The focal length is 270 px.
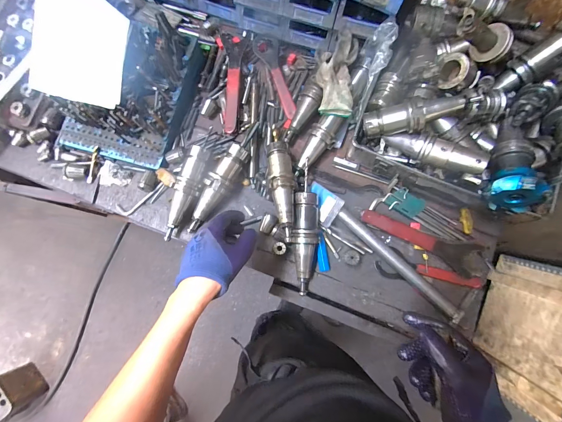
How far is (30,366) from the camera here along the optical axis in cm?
120.1

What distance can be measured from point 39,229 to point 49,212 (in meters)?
0.122

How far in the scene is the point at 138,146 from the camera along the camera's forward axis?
0.574 m

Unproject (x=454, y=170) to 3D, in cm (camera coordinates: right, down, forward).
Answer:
(30.5, -7.1, 47.9)

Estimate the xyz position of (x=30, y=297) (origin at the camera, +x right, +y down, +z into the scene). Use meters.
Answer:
(-1.195, 0.412, 1.306)

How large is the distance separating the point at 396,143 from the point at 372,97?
99 mm

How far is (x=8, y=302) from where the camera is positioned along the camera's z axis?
4.257 feet

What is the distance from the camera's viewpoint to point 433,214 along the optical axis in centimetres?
54.7

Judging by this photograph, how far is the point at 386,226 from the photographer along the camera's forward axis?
541 mm

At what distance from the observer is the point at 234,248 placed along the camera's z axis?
39.6cm

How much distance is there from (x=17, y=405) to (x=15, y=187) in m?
1.054

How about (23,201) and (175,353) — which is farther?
(23,201)

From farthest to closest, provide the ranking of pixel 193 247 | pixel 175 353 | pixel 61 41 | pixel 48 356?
1. pixel 48 356
2. pixel 61 41
3. pixel 193 247
4. pixel 175 353

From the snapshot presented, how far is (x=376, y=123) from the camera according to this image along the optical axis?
493 millimetres

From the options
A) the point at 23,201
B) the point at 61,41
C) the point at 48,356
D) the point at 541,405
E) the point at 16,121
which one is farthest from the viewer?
the point at 23,201

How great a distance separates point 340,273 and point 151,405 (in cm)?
37.0

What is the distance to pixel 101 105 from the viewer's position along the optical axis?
1.685ft

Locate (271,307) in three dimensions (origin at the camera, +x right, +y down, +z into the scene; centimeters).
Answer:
(-4.2, 44.8, 126.4)

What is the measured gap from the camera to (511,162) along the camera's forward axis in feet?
1.515

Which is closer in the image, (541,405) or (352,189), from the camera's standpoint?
(352,189)

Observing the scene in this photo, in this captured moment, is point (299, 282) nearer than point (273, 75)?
Yes

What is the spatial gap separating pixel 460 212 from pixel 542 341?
753mm

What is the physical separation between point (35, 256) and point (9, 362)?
482mm
